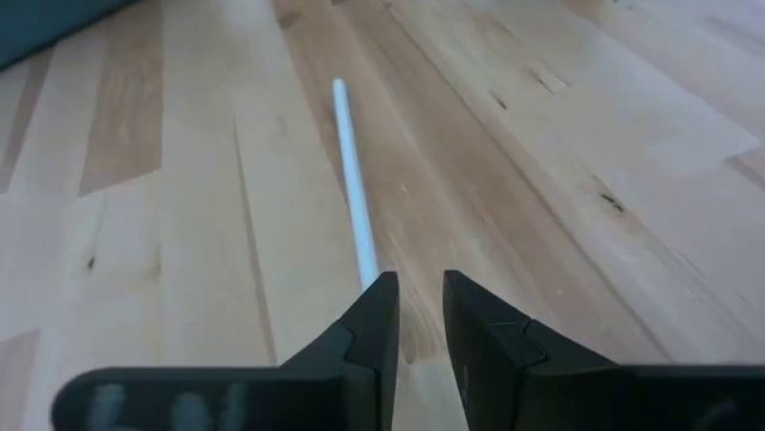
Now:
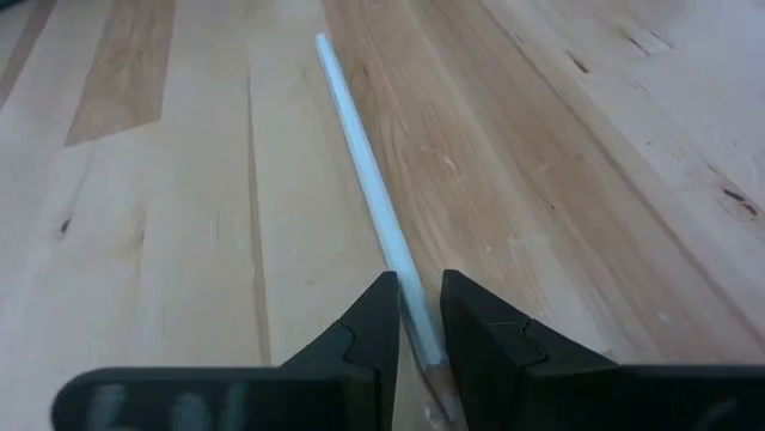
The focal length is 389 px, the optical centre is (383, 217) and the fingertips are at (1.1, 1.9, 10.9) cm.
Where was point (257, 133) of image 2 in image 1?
[247, 174]
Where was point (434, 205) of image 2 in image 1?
[392, 222]
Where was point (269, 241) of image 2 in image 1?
[265, 262]
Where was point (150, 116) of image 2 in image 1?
[151, 166]
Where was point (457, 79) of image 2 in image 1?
[406, 119]
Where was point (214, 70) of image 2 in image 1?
[204, 121]
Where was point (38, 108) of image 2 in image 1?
[49, 163]
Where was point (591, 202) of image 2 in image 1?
[509, 211]
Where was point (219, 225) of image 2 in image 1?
[222, 254]
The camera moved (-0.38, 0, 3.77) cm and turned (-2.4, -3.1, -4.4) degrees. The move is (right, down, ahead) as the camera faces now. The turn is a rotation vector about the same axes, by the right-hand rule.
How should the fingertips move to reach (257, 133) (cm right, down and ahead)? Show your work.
Match in image 1: (247, 174)
Lens distortion: small
With the camera's turn undone = (247, 174) rotated by (2.4, 3.1, 4.4) degrees = (274, 149)
Shift in x = 274 - 257 = 17 px
Pixels from centre = 274 - 383 = -109 px
Depth = (focal length × move right - pixels from centre × move ahead) / shift = (389 × (-0.38) - (-109) × 3.77) / 17 = (-147.82 - (-410.93)) / 17 = 263.11 / 17 = 15.5 cm
Right of the camera = (x - centre x) × depth / focal length = (257 - 383) × 15.5 / 389 = -5.0 cm
Down from the camera = (y - centre y) × depth / focal length = (133 - 217) × 15.5 / 389 = -3.3 cm
Offset = (right, down, depth) - fingertips = (-5.0, -3.3, 15.5) - (1.1, 1.9, 10.9) = (-6.1, -5.2, 4.6) cm
Would closing now pinch that exact spot? no
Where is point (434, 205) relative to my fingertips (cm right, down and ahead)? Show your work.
Match in image 1: (392, 222)
Lens distortion: small
With the camera's turn undone = (392, 222) rotated by (2.4, 3.1, 4.4) degrees = (413, 207)
Shift in x = 413 - 434 = -21 px
Pixels from centre = 413 - 383 = 30 px
Depth = (focal length × move right - pixels from centre × move ahead) / shift = (389 × (-0.38) - 30 × 3.77) / (-21) = (-147.82 - 113.1) / (-21) = -260.92 / (-21) = 12.4 cm
Right of the camera = (x - centre x) × depth / focal length = (434 - 383) × 12.4 / 389 = 1.6 cm
Down from the camera = (y - centre y) × depth / focal length = (205 - 217) × 12.4 / 389 = -0.4 cm
Offset = (right, down, depth) - fingertips = (1.6, -0.4, 12.4) - (1.1, 1.9, 10.9) = (0.5, -2.3, 1.5) cm
Would closing now pinch that exact spot? no
